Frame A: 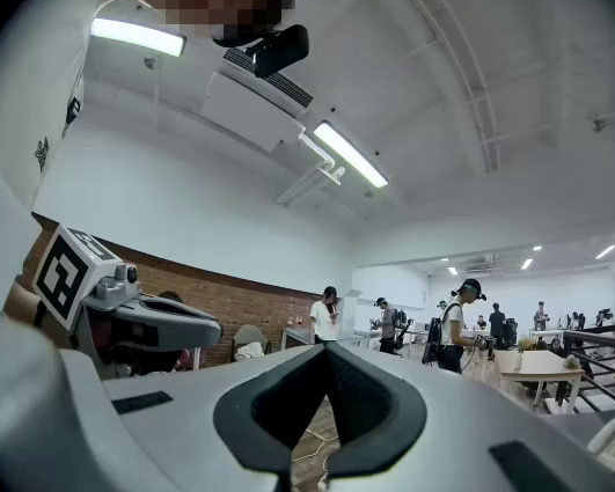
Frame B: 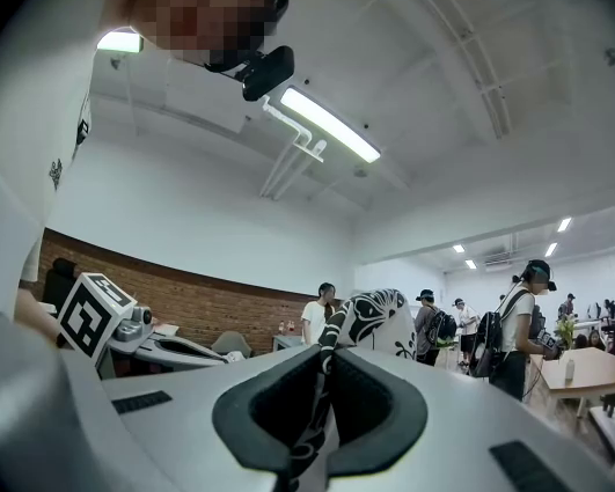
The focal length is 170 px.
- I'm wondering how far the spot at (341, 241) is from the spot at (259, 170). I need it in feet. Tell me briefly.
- Somewhere around 6.3 ft.
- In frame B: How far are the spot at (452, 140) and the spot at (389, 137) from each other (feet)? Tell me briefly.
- Around 3.0 ft.
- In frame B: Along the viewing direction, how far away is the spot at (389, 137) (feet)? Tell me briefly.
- Close to 6.7 ft.
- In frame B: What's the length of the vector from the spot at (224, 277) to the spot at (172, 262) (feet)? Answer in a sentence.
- My estimate is 2.2 ft.
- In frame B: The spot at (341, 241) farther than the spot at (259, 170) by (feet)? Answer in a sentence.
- The spot at (341, 241) is 1.9 ft farther back.
